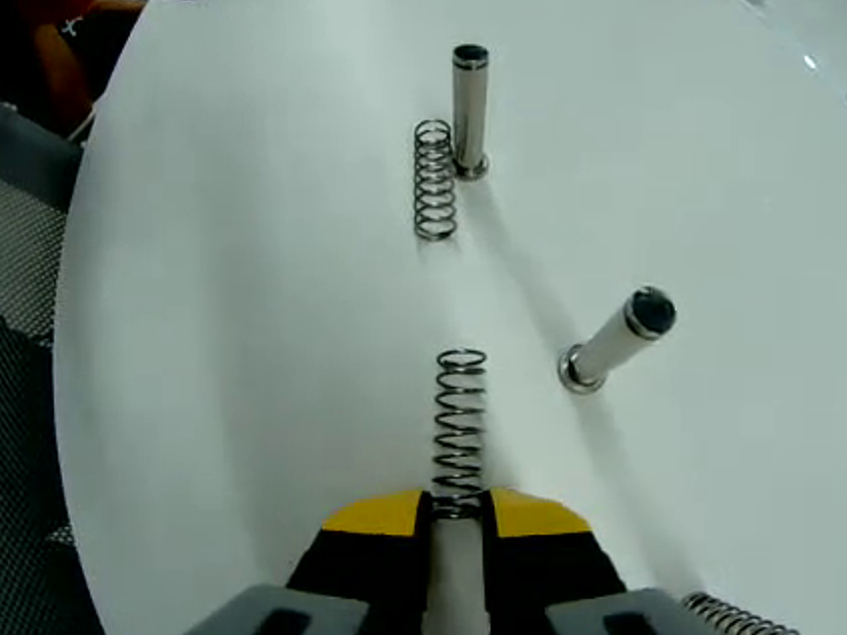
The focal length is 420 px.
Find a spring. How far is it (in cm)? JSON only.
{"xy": [461, 379], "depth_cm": 13.5}
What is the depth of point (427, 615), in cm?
10.4
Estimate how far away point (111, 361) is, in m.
0.135
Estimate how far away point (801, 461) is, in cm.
11.9
